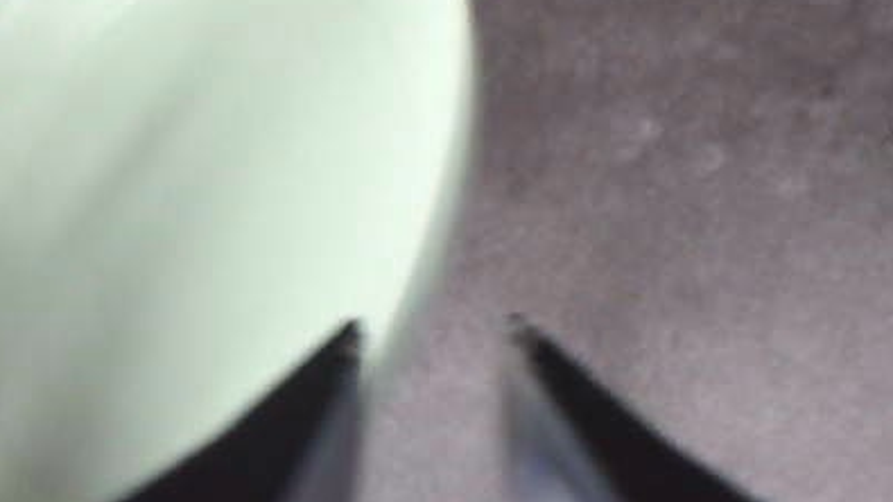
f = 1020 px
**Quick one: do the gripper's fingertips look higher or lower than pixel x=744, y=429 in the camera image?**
higher

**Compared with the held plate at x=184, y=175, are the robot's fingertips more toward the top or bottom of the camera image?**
bottom

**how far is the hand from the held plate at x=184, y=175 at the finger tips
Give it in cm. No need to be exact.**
14

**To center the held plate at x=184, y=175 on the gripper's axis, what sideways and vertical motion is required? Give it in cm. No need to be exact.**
left: 7 and down: 3

